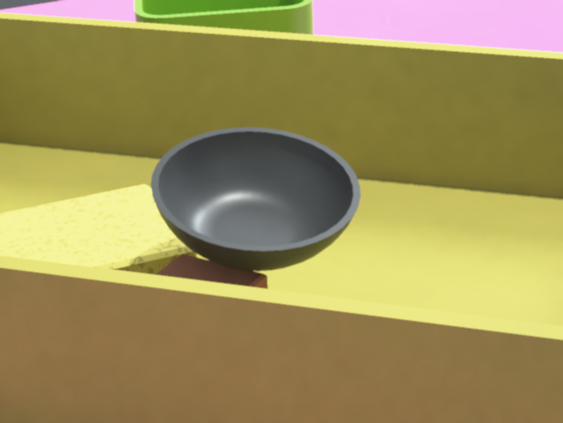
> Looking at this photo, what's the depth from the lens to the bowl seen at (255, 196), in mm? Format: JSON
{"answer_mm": 633}
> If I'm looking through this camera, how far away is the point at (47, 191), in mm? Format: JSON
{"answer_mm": 764}
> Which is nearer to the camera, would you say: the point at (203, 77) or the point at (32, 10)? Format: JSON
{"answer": "point at (203, 77)"}
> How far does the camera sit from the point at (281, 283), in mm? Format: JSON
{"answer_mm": 668}
